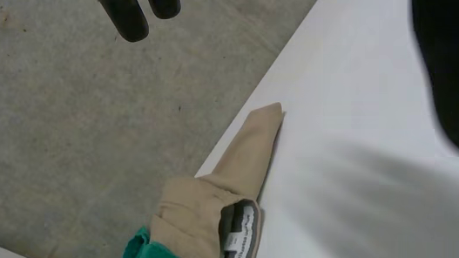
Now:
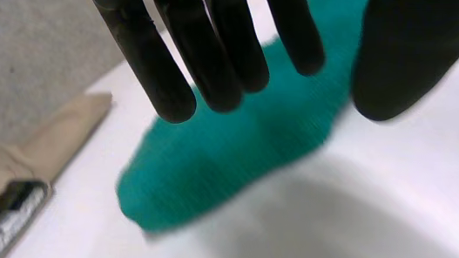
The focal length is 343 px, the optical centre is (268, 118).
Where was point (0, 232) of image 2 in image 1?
[236, 253]
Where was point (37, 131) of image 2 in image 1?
[225, 155]
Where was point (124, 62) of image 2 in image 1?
[266, 74]
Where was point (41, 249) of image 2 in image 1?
out of view
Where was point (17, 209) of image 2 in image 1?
[240, 231]
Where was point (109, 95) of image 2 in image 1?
[279, 106]
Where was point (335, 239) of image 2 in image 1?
out of view
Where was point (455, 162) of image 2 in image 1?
out of view
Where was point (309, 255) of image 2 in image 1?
out of view
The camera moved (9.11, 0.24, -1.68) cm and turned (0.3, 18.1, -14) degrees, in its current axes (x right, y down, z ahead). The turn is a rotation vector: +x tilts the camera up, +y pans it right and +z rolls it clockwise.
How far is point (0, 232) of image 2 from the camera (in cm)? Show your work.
Same point in image 1: (236, 253)
Lens distortion: small
With the camera's turn undone = (236, 253) rotated by (-0.3, -18.1, 14) degrees = (83, 242)
Shift in x = 83 - 0 = 83 px
Pixels from centre = 83 - 268 = -185 px
Depth = (focal length * move right - pixels from centre * move ahead) / shift = (343 * 9.11 - (-185) * (-1.68)) / 83 = (3124.73 - 310.8) / 83 = 2813.93 / 83 = 33.9 cm
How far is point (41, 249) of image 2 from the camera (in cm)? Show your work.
Same point in image 1: out of view, so can't triangulate
Depth ~ 29.8 cm
